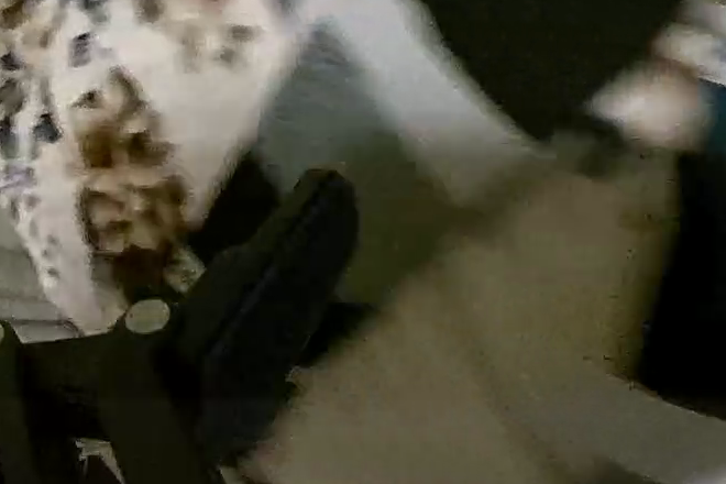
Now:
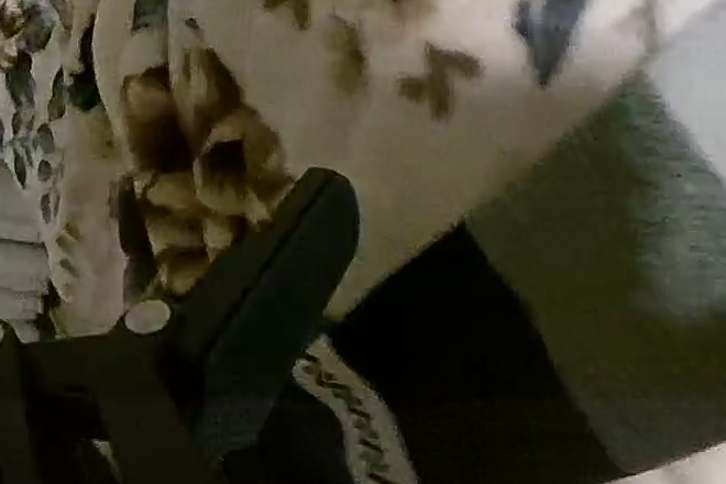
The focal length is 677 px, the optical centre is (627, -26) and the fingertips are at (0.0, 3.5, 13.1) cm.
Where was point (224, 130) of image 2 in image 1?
[133, 124]
